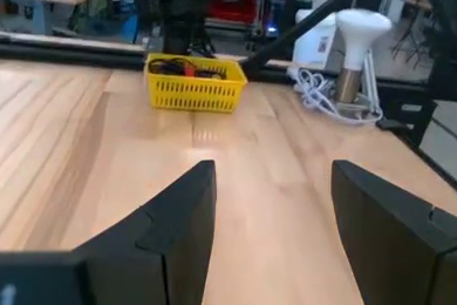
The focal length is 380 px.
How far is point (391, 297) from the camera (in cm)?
7.3
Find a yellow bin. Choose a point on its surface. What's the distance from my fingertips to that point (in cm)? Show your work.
Where the fingertips would meet: pixel (277, 180), depth ≈ 11.0 cm
Yellow bin: pixel (196, 92), depth ≈ 57.4 cm
Ahead = object depth − fingertip depth = 57.4 − 11.0 = 46.4 cm
Right of the fingertips ≈ -7.9 cm
Down from the fingertips ≈ -5.2 cm
Total distance = √(ahead² + right² + down²) = √(46.4² + (-7.9)² + (-5.2)²) = 47.4 cm
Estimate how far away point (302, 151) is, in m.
0.523
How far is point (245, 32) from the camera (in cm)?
427.1
